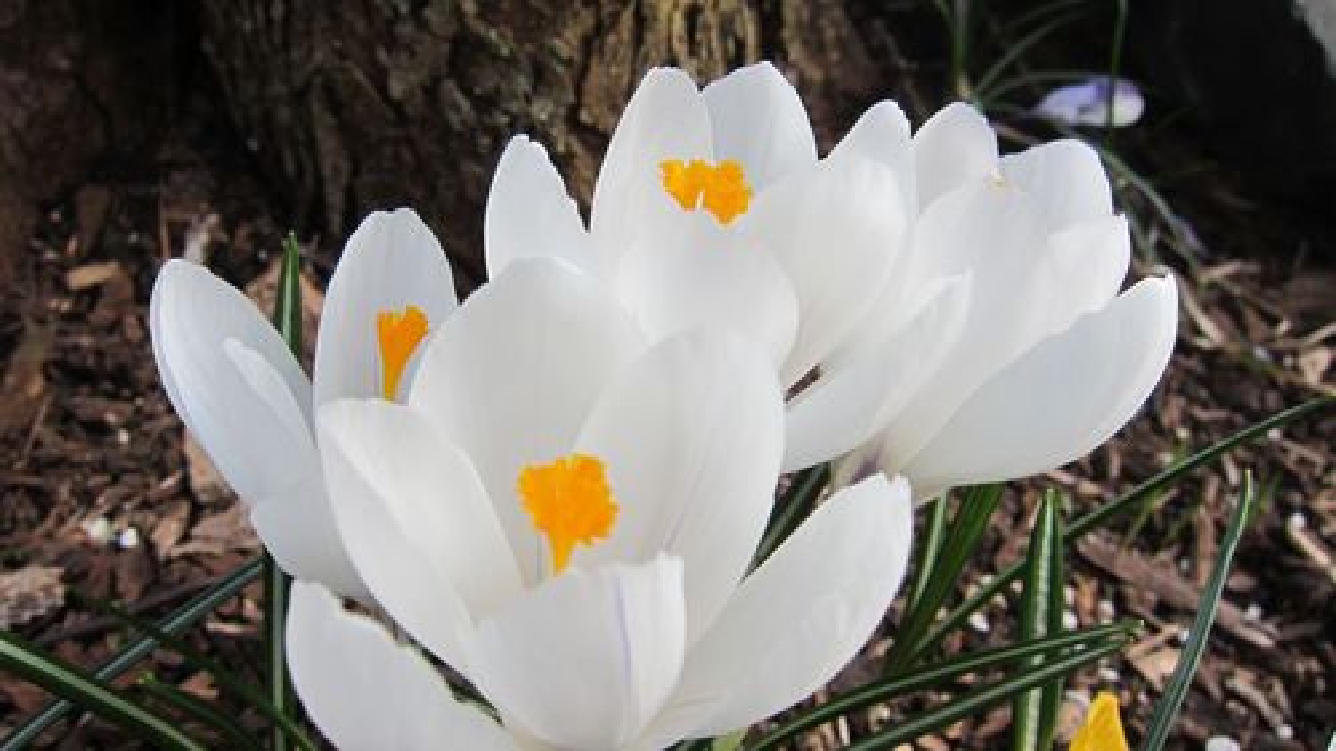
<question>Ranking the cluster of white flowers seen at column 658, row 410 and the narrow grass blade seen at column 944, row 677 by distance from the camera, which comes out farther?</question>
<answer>the narrow grass blade</answer>
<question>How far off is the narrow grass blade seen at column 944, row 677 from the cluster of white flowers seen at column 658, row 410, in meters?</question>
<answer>approx. 0.075 meters</answer>
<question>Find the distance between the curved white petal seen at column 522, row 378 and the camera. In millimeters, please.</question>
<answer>approx. 270 millimeters</answer>
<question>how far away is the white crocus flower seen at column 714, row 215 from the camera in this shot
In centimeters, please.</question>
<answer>approx. 28.1 centimeters</answer>
